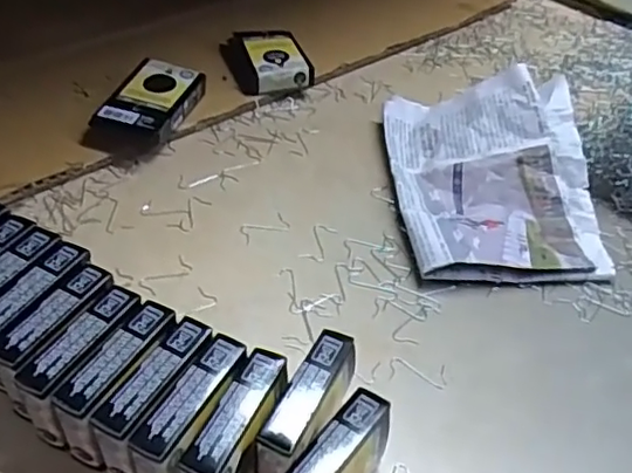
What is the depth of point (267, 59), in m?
0.59
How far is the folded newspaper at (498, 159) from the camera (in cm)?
50.4
